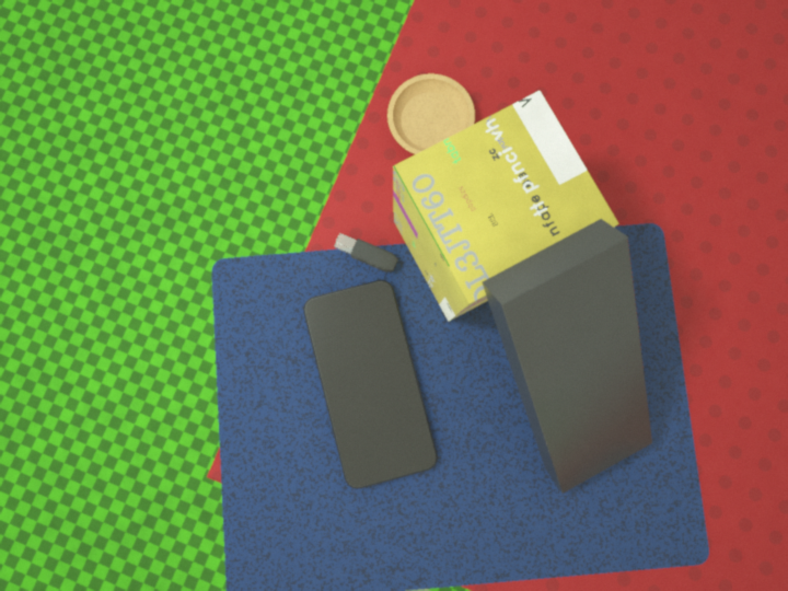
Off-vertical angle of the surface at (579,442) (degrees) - 46°
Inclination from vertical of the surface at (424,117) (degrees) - 90°
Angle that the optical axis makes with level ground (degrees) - 83°
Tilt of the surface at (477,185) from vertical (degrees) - 90°
